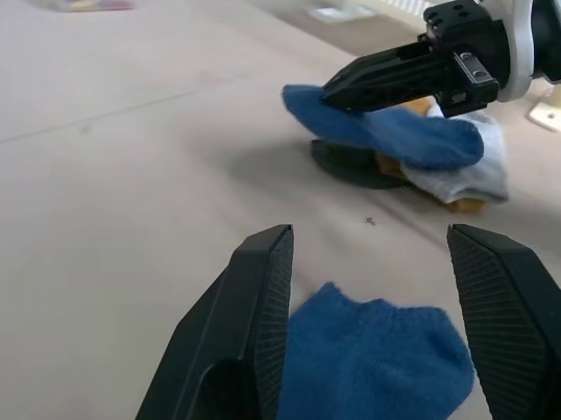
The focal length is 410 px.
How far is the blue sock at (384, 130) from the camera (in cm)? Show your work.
Real span ~ 14.7 cm
Endpoints: (288, 109), (482, 153)
Apparent span = sqrt((482 - 288)**2 + (153 - 109)**2) = 199 px
Depth = focal length * real span / apparent span = 410 * 14.7 / 199 = 30.3 cm
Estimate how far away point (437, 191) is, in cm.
29.9
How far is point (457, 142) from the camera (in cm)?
31.3
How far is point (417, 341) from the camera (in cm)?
20.1
